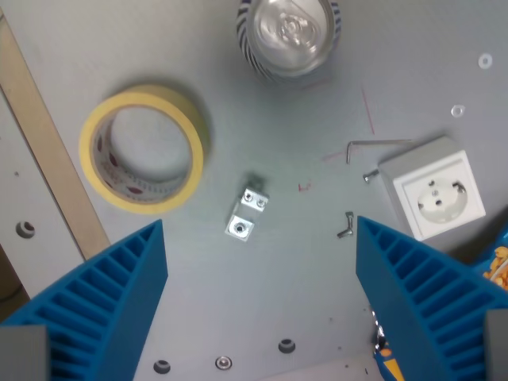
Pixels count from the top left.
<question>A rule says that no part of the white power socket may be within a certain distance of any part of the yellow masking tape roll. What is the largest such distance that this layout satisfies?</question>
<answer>~15.1cm</answer>
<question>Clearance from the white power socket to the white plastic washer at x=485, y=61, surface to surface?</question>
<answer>~6.2cm</answer>
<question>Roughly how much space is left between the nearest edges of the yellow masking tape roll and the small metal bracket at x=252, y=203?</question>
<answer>~4.1cm</answer>
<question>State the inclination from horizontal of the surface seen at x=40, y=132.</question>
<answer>~2°</answer>
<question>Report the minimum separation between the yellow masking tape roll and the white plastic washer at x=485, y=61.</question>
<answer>~23.3cm</answer>
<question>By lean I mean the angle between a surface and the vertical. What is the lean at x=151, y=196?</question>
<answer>~3°</answer>
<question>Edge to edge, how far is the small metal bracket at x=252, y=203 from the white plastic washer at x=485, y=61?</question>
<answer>~20.7cm</answer>
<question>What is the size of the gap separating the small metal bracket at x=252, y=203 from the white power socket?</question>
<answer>~10.0cm</answer>
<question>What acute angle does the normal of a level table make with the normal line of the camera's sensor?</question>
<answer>~19°</answer>
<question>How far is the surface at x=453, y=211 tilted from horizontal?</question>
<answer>~50°</answer>
